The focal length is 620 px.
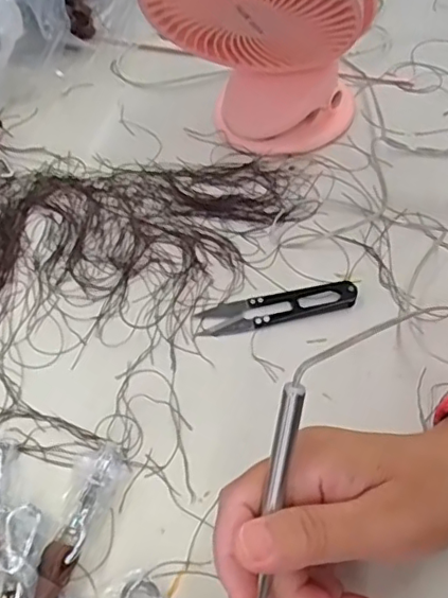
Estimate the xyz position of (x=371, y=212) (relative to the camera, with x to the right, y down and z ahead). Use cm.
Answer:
(10.4, -6.1, 42.8)

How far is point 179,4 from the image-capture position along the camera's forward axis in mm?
383

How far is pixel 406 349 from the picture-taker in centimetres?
36.5

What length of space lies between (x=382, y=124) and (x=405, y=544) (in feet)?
1.122

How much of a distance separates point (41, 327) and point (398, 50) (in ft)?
1.269

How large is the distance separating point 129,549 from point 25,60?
0.349m

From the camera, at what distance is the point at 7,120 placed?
0.483 m

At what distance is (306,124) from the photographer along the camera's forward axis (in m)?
0.478

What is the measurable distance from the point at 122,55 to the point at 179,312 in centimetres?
26.1

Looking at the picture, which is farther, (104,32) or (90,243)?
(104,32)

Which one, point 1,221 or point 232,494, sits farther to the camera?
point 1,221

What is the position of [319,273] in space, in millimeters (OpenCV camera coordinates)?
(64, -17, 407)

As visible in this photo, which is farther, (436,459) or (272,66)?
(272,66)

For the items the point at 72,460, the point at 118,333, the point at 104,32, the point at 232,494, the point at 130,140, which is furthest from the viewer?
the point at 104,32

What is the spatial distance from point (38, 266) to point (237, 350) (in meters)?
0.145

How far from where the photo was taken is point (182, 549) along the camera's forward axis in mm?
309

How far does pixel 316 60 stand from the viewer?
16.76 inches

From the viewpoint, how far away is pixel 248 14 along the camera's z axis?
0.379 m

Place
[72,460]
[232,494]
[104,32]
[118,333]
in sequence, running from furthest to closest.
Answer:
[104,32]
[118,333]
[72,460]
[232,494]

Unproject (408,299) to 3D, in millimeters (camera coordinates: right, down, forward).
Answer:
(118, 0, 387)

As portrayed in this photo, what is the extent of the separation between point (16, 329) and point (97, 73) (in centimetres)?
24.8

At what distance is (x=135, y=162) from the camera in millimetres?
449

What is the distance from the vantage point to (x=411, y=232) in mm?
424
